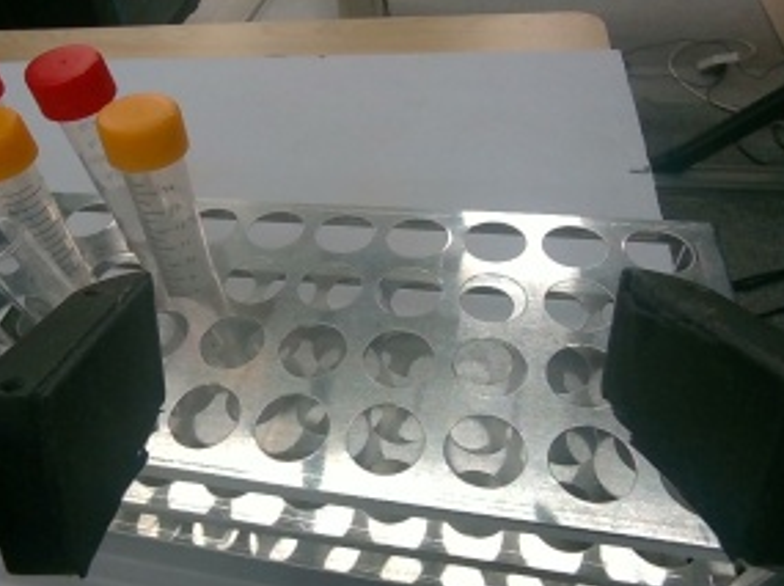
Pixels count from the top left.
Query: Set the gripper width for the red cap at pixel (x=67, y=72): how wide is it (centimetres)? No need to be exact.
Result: 2 centimetres
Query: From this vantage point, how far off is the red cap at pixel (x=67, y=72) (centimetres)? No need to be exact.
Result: 15 centimetres
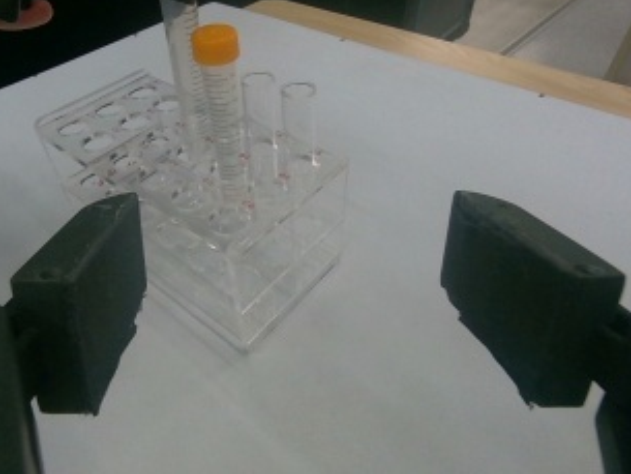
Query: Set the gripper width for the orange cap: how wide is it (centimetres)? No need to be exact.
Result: 2 centimetres
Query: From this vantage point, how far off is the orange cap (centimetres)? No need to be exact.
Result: 20 centimetres
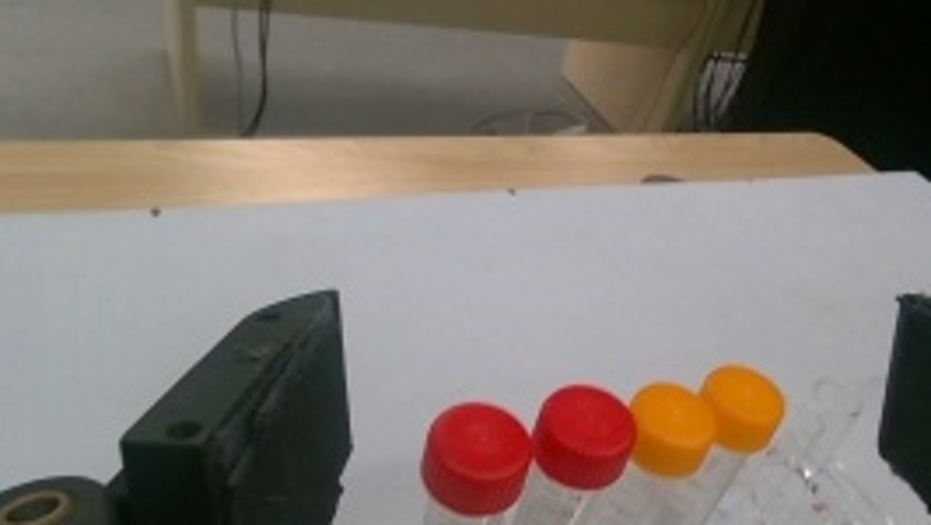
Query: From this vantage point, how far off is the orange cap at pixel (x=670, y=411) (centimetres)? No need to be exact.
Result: 18 centimetres
